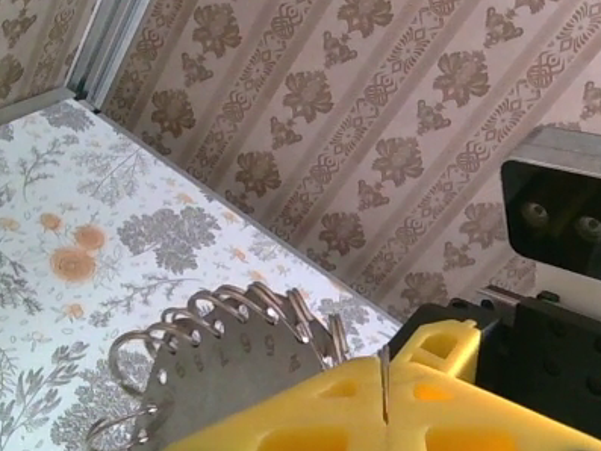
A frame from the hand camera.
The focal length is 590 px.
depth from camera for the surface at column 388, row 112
71.6 cm
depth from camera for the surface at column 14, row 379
48.4 cm
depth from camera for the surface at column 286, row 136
77.6 cm
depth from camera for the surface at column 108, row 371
52.3 cm
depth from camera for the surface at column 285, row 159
79.2 cm
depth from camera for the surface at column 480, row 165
70.9 cm
